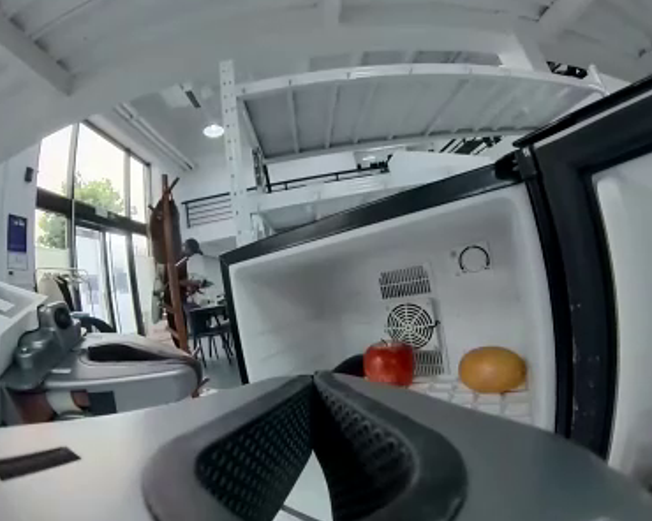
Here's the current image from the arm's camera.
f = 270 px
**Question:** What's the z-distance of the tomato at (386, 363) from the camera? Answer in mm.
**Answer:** roughly 385 mm

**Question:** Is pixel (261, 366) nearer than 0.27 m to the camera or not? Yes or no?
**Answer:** no

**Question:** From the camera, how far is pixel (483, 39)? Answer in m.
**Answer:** roughly 1.403 m

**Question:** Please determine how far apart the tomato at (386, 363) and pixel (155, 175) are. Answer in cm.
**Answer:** roughly 713.2 cm

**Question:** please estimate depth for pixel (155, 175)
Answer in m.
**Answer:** roughly 5.647 m

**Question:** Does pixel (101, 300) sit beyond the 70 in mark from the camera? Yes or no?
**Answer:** yes

